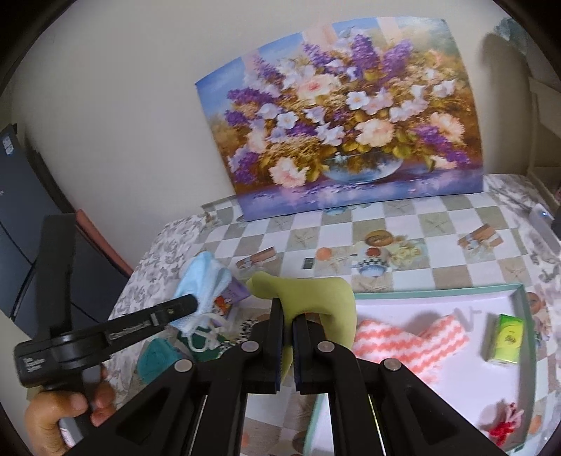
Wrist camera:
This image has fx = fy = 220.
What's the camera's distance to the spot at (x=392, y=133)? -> It's 13.0 inches away.
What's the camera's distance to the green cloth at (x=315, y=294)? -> It's 4.7 inches away.
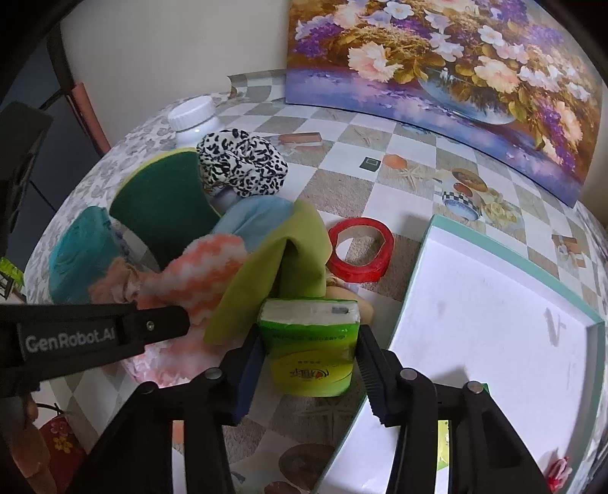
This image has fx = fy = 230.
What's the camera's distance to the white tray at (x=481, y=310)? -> It's 5.9 inches away.
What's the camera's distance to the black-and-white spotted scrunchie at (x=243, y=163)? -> It's 6.9 inches away.
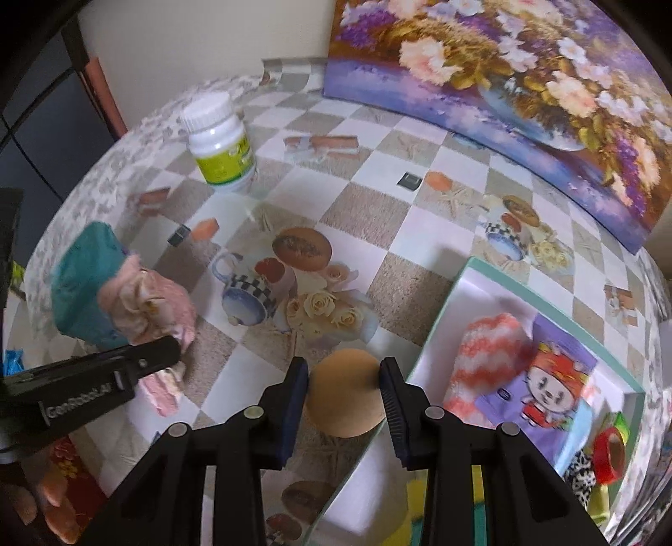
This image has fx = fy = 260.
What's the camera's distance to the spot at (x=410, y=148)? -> It's 10.3 inches away.
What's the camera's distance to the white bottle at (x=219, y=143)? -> It's 7.0 inches away.
